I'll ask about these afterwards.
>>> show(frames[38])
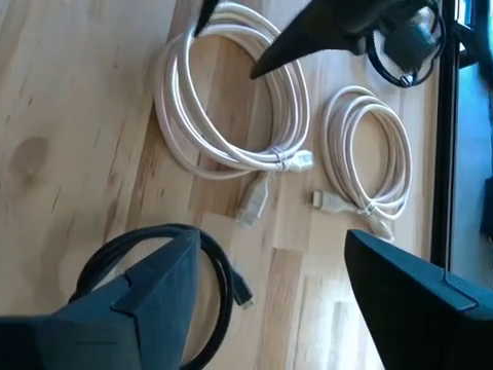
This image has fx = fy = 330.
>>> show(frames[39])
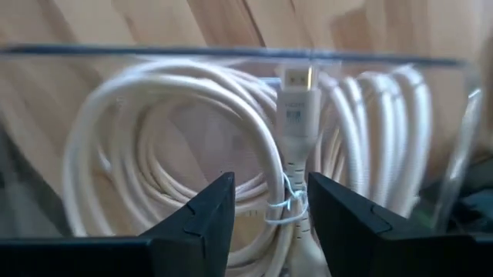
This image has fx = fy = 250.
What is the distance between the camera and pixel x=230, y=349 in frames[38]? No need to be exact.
27 centimeters
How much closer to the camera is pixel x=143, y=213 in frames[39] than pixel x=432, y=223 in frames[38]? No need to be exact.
25 centimeters
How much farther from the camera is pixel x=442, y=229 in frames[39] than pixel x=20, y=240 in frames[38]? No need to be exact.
6 centimeters
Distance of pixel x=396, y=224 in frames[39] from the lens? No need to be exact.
6 centimeters
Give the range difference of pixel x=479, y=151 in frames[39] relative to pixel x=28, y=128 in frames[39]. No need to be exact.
6 centimeters
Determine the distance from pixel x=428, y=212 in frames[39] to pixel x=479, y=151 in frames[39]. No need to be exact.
9 centimeters
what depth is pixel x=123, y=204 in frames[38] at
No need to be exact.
23 centimeters
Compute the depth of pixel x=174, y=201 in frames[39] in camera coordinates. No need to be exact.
21 centimeters
